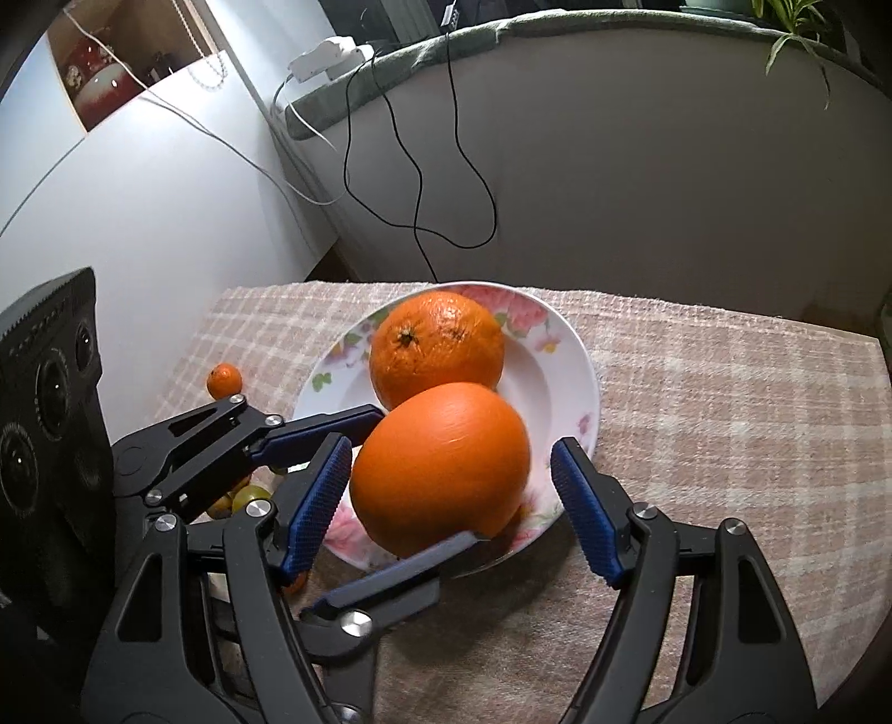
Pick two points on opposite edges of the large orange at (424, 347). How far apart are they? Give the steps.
True span ≈ 7.0 cm
Edge pixels: (369, 359), (501, 331)
Apparent span = √((501 - 369)² + (359 - 331)²) = 135 px
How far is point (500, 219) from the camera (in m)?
0.54
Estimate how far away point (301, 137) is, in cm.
49.6
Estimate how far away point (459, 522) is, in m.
0.10
